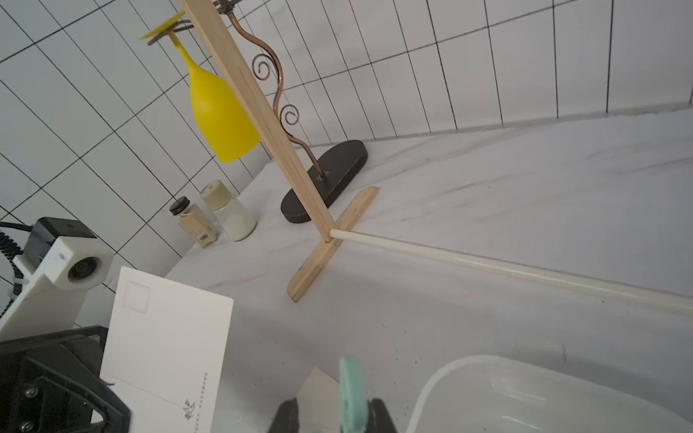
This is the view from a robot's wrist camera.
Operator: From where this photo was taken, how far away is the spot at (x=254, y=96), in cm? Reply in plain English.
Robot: Close to 38.4 cm.
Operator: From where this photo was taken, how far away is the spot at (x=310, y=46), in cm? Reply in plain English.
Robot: Close to 67.9 cm.
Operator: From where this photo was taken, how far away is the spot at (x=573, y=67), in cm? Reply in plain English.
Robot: Close to 45.9 cm.
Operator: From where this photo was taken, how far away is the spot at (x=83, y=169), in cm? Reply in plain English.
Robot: Close to 61.7 cm.
